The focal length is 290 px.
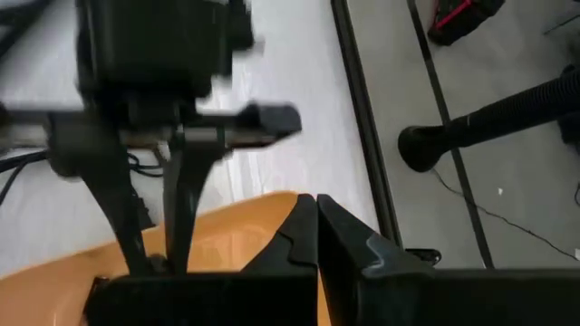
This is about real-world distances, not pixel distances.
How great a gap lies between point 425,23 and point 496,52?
63.4cm

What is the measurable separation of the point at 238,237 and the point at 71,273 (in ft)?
0.56

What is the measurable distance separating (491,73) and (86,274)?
8.071 ft

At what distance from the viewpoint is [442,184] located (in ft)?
5.29

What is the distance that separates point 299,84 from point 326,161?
0.12 m

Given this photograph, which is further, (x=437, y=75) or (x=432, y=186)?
(x=437, y=75)

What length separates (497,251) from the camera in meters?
1.63

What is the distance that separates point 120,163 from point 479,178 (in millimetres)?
1994

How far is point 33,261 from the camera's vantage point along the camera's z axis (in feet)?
0.94

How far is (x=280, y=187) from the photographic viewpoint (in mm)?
395

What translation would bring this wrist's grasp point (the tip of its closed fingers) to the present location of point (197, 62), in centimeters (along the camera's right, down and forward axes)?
(-4.7, -5.9, 0.7)

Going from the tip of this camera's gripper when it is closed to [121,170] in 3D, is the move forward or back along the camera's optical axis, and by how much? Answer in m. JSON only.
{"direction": "forward", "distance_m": 0.032}

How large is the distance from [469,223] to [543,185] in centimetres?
76.4

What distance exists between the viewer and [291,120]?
19.2 centimetres

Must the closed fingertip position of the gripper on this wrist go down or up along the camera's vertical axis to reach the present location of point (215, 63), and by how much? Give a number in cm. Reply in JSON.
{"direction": "up", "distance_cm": 5.9}

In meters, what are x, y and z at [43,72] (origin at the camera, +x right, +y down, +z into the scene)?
(-0.277, -0.103, 0.329)

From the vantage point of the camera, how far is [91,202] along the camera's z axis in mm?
315

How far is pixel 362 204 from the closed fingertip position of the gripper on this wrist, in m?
0.34

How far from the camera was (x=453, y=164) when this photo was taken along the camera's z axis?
1681 millimetres

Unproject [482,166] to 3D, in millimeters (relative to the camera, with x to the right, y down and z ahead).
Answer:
(1163, 13, 1762)

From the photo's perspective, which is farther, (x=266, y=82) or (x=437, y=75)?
(x=437, y=75)

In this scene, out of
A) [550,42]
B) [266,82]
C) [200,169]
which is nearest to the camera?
[200,169]

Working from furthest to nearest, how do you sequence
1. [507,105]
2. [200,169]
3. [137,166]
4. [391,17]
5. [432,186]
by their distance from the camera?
1. [391,17]
2. [432,186]
3. [507,105]
4. [137,166]
5. [200,169]

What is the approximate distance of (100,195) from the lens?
5.51 inches

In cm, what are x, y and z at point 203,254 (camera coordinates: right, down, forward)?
(-9.9, 10.5, 33.9)

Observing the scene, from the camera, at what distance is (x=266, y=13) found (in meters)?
0.46

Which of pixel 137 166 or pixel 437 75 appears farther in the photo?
pixel 437 75
